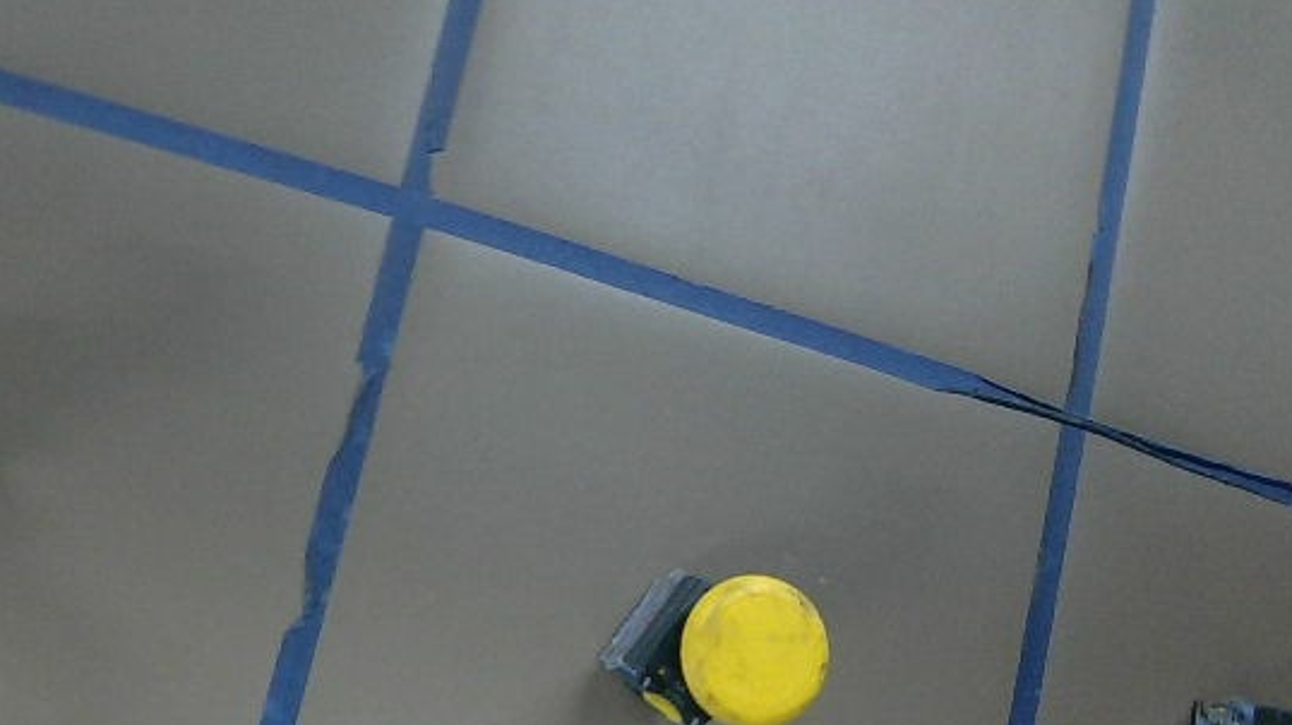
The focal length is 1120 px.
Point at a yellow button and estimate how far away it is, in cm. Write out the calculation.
Location: (757, 642)
Endpoints: (683, 651), (827, 651)
Size in pixels = 827 - 683 = 144 px
True size: about 3.7 cm
Depth = focal length * true size / size in pixels = 1120 * 3.7 / 144 = 28.8 cm
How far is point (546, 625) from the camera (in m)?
0.342
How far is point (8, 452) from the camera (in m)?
0.310
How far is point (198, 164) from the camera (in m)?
0.328
